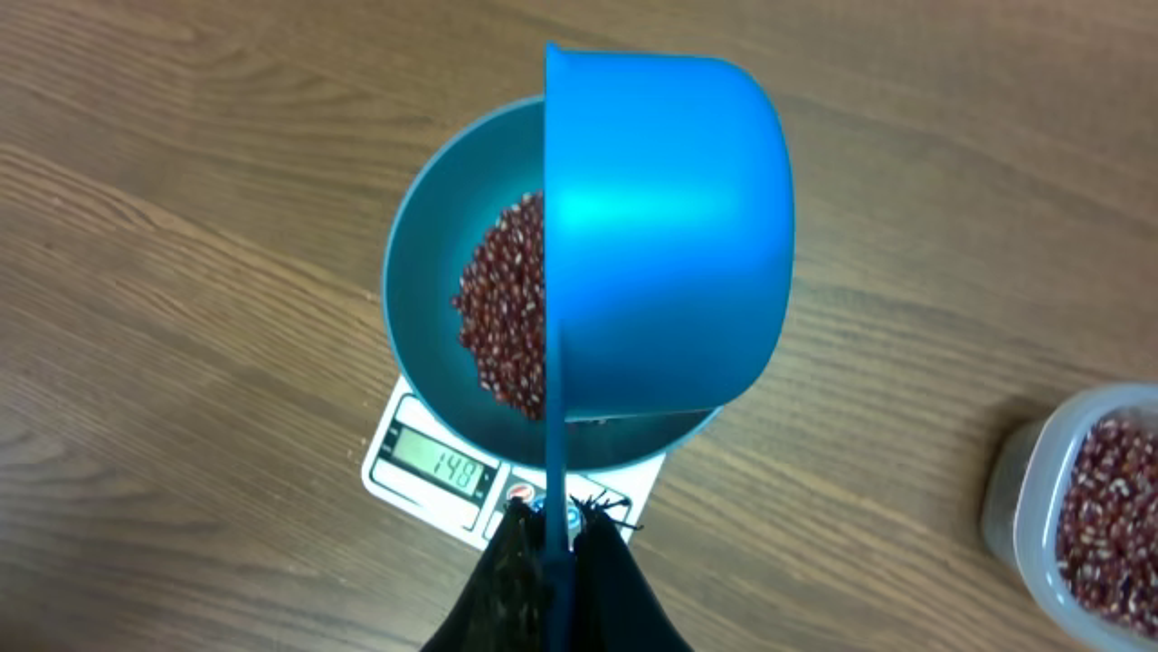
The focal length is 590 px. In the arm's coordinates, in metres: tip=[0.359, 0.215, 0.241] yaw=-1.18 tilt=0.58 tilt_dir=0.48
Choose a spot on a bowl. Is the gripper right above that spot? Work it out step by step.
Bowl: at (484, 169)
Where the gripper would land: (596, 461)
Offset right in the picture: about -0.056 m
Offset up in the picture: about 0.137 m
Picture right, in the arm's axes = (cos(yaw), sin(yaw)) = (cos(-1.18), sin(-1.18)) = (0.381, -0.925)
Picture up, in the arm's axes = (-sin(yaw), cos(yaw)) = (0.925, 0.381)
Move = offset right * picture right + offset up * picture up = -0.056 * (0.381, -0.925) + 0.137 * (0.925, 0.381) = (0.105, 0.104) m
Target = tip + move = (0.359, 0.215) + (0.105, 0.104) = (0.464, 0.319) m
Distance to move = sqrt(0.105^2 + 0.104^2) = 0.148 m
Lined up (within 0.02 m)? 0.148 >= 0.02, so no
